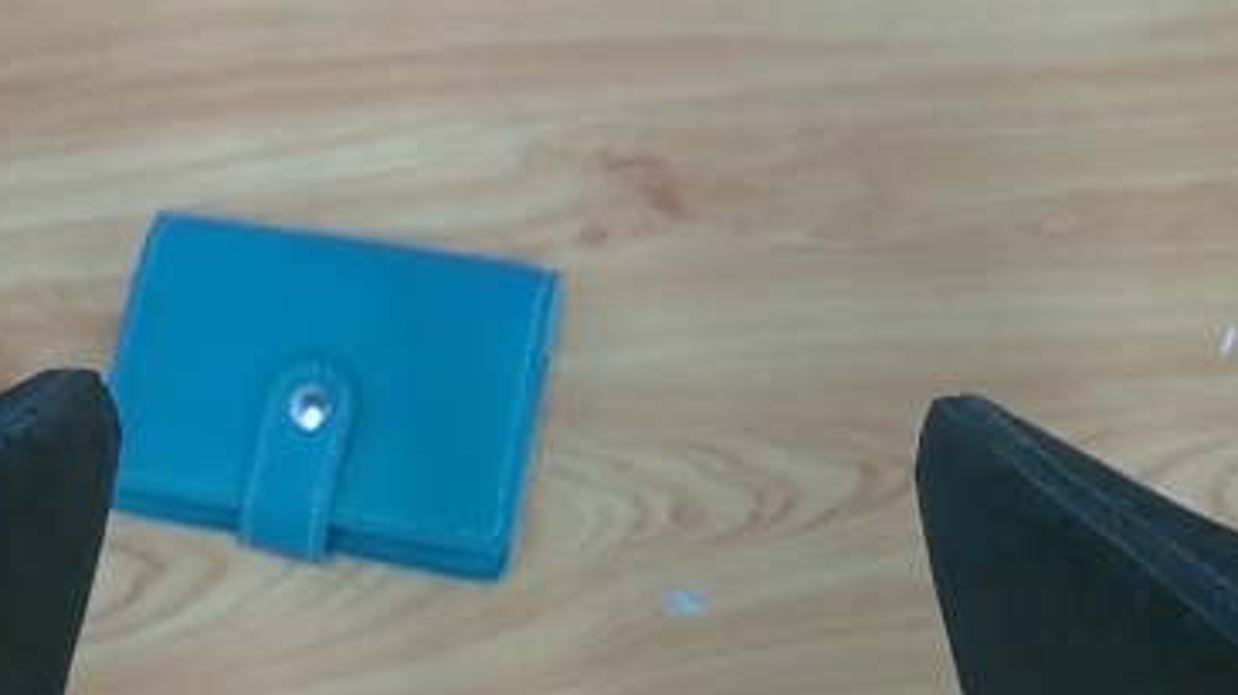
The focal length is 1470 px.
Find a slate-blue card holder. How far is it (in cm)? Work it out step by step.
Position in the image: (327, 361)
Edge pixels: (113, 367), (532, 428)
Size in pixels = sqrt((532 - 113)**2 + (428 - 367)**2) = 423 px
Real size ~ 10.3 cm
Distance from the camera = focal length * real size / size in pixels = 1470 * 10.3 / 423 = 35.8 cm
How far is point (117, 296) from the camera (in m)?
0.39
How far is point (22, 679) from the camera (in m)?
0.14
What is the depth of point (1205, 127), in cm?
36.9
